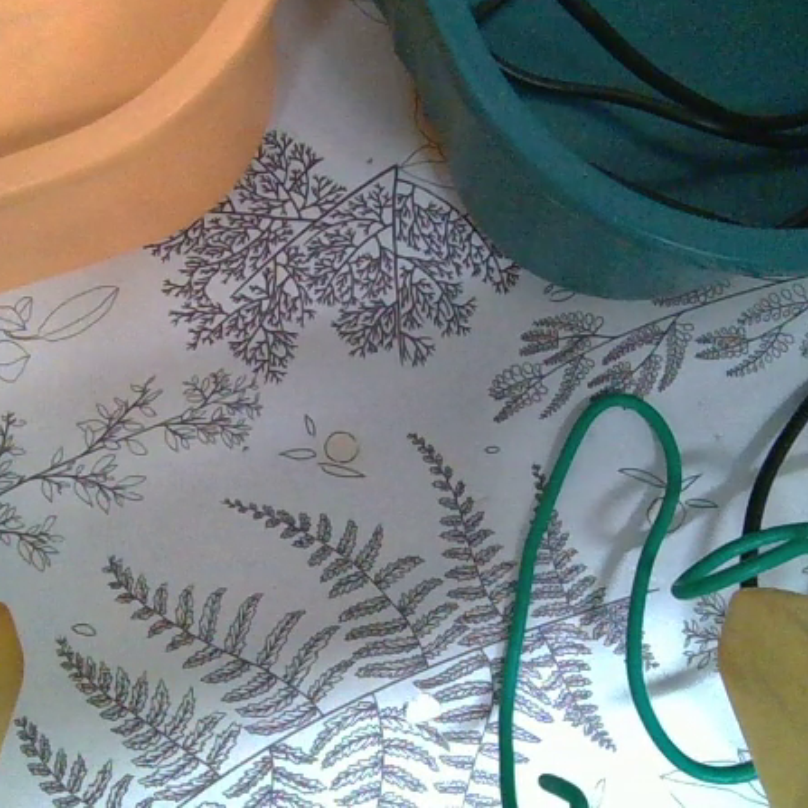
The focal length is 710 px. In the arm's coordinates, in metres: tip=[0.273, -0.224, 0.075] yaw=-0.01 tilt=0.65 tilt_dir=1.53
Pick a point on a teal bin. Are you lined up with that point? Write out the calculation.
Teal bin: at (752, 20)
Going straight down, the gripper lands at: (359, 588)
Gap right in the picture ≈ 0.097 m
Gap up in the picture ≈ 0.132 m
Picture right, in the arm's axes = (cos(yaw), sin(yaw)) = (cos(-0.01), sin(-0.01)) = (1.000, -0.010)
Picture up, in the arm's axes = (-sin(yaw), cos(yaw)) = (0.010, 1.000)
Move = gap right × picture right + gap up × picture up = 0.097 × (1.000, -0.010) + 0.132 × (0.010, 1.000) = (0.098, 0.131) m
New position = tip + move = (0.273, -0.224) + (0.098, 0.131) = (0.371, -0.093) m
Distance to move = √(0.098² + 0.131²) = 0.164 m
Lined up (within 0.02 m)? 0.164 ≥ 0.02, so no
